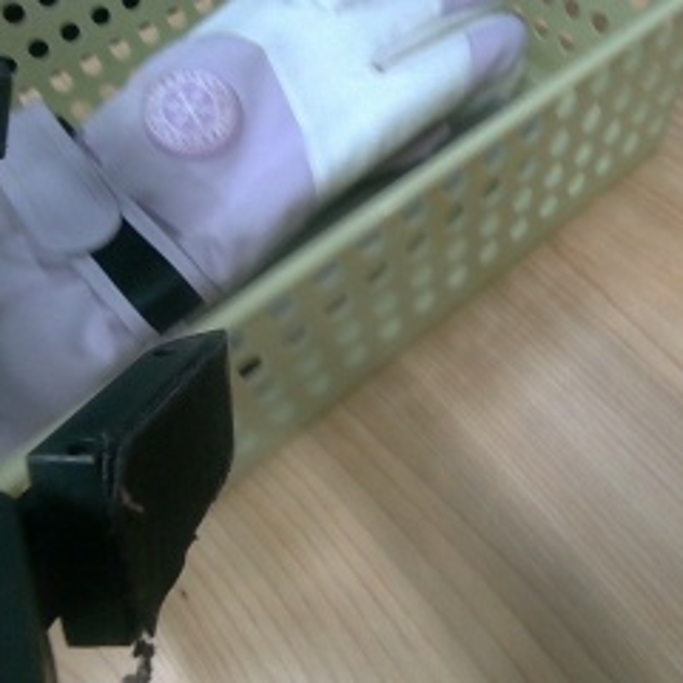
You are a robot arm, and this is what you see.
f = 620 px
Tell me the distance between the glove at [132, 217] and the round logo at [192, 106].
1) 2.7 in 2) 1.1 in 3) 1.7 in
3) 1.7 in
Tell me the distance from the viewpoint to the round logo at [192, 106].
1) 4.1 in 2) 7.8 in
2) 7.8 in
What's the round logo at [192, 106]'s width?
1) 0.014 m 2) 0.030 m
2) 0.030 m
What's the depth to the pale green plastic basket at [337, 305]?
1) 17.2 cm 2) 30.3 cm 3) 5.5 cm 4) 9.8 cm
1) 17.2 cm
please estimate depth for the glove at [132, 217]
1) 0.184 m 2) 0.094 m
1) 0.184 m
